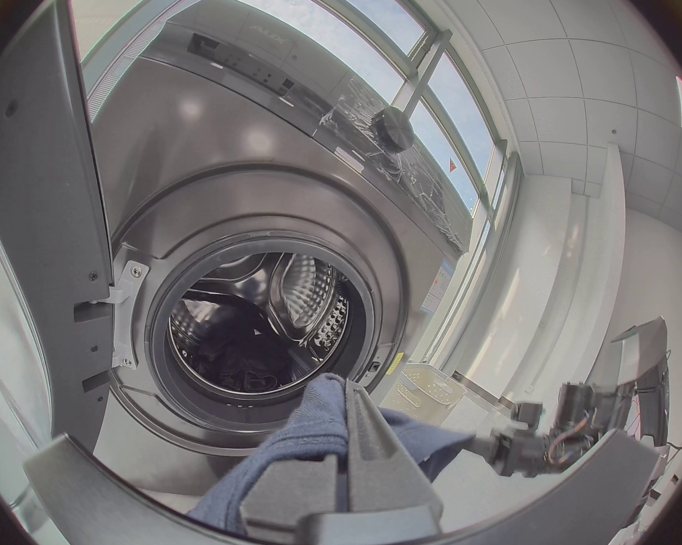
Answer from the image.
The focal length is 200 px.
[request] Compute the depth of the surface at (x=411, y=138) in camera coordinates. Use inches.
[reply] around 8.9 inches
[request] Between the surface at (x=198, y=435) and the surface at (x=421, y=357), what's the distance? Use inches.
[reply] around 81.5 inches
[request] Estimate the depth separation of the surface at (x=421, y=357) relative to the surface at (x=212, y=295). Use inches.
[reply] around 56.7 inches
[request] The surface at (x=356, y=282) — depth? Use inches.
[reply] around 10.6 inches
[request] What is the distance between the camera and the surface at (x=235, y=307)? Use inches.
[reply] around 18.5 inches
